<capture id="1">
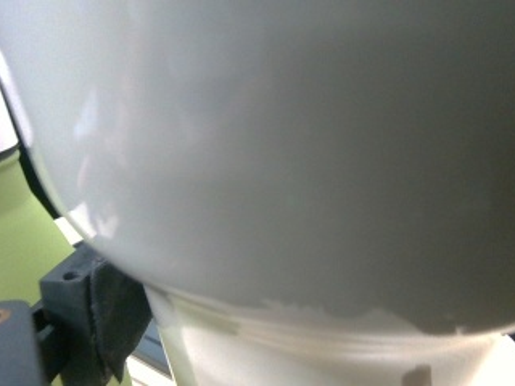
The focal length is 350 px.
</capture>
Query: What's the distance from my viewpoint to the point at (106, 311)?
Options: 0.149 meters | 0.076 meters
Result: 0.076 meters
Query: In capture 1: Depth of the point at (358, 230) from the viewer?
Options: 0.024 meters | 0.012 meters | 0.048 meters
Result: 0.048 meters
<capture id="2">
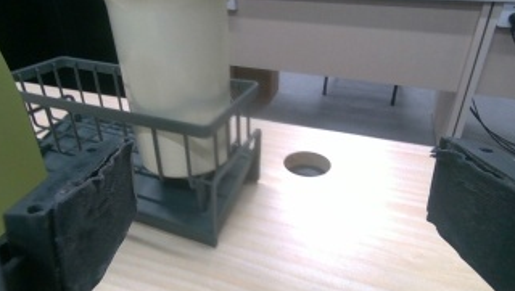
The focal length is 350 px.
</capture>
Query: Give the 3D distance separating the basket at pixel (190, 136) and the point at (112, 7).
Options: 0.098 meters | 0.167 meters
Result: 0.098 meters
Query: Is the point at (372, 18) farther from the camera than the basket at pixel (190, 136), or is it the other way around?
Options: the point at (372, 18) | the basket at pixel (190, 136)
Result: the point at (372, 18)
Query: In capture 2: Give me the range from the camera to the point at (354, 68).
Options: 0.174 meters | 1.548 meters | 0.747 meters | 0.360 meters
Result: 1.548 meters
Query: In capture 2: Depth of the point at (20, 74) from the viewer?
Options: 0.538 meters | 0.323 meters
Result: 0.323 meters
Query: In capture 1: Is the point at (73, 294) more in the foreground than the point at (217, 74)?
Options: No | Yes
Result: No
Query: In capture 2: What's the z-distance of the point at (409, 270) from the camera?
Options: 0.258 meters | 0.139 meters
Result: 0.258 meters
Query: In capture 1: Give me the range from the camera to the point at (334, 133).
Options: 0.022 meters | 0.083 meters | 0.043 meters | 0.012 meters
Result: 0.043 meters
